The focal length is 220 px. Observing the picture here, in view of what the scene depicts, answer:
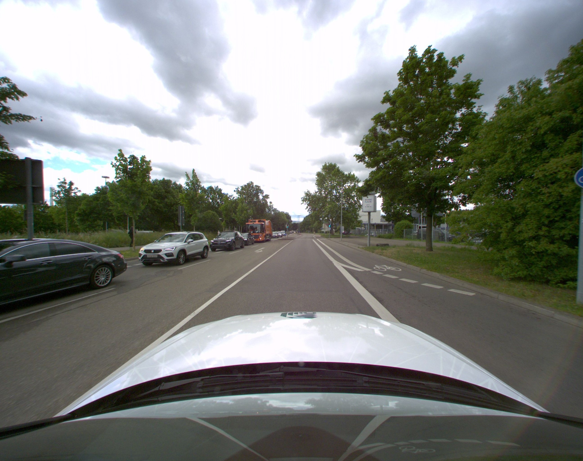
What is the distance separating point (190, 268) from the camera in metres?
9.30

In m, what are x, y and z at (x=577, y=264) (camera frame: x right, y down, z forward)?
(6.24, 0.77, 4.83)

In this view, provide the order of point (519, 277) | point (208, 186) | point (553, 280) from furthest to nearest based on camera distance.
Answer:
point (208, 186) → point (519, 277) → point (553, 280)

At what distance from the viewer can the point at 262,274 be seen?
7.47 meters

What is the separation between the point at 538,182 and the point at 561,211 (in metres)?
0.80

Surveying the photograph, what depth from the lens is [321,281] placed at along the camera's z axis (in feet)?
21.0

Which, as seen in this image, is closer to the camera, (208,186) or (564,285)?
(564,285)

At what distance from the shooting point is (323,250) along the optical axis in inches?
641

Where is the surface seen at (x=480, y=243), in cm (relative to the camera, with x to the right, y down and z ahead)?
(559, 42, 658)

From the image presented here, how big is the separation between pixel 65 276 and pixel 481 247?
1108 centimetres

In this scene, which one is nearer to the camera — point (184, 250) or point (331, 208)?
point (184, 250)

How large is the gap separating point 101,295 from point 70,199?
19.0m

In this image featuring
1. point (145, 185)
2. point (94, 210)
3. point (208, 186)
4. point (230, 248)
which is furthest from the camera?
point (208, 186)

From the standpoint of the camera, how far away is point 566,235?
5.62 meters

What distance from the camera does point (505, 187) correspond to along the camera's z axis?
6553 millimetres

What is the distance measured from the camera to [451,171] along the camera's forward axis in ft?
30.2

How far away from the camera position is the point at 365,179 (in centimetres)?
1235

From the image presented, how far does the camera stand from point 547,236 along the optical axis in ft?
16.3

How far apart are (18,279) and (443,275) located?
10176mm

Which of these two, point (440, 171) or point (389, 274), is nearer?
point (389, 274)

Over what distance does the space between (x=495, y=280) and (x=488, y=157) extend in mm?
3615

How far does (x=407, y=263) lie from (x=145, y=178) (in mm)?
16565

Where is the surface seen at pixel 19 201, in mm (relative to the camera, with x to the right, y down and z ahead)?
(-10983, -1074, 8690)
